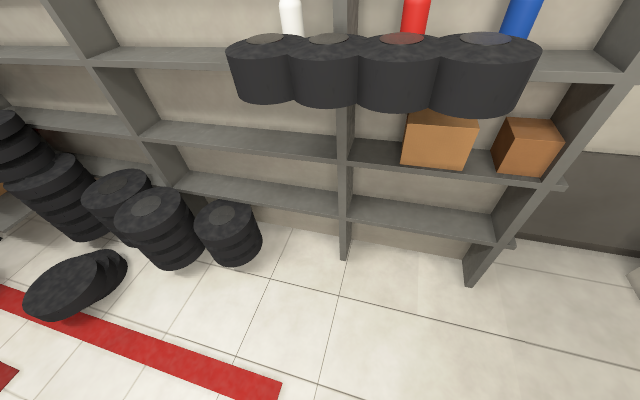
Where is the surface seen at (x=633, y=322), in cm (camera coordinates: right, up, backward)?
(198.6, -77.6, -161.4)

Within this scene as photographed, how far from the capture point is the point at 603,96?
0.83m

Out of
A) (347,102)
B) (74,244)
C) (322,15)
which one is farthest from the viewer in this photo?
(74,244)

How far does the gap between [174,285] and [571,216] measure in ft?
9.85

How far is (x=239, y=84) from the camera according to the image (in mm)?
862

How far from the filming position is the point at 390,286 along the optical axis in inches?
74.36

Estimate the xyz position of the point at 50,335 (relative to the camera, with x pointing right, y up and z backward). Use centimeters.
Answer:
(-191.9, -96.5, -181.4)

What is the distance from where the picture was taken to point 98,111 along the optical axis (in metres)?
1.89

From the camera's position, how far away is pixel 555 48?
3.084 feet

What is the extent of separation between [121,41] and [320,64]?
139.9 centimetres

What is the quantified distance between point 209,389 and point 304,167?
4.810 ft

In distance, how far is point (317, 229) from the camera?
7.168ft

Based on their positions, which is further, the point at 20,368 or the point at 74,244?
the point at 74,244

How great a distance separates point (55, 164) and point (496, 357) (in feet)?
10.78

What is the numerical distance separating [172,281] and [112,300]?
0.44 m

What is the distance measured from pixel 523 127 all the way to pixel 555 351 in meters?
1.42

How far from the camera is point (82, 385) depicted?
1.59 metres

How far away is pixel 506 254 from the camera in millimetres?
2003

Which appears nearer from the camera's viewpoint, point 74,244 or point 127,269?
point 127,269

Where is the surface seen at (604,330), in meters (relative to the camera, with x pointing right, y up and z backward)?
(1.780, -0.817, -1.595)

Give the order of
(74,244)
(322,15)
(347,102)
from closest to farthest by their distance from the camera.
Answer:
(347,102)
(322,15)
(74,244)

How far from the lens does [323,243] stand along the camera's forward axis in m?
2.20
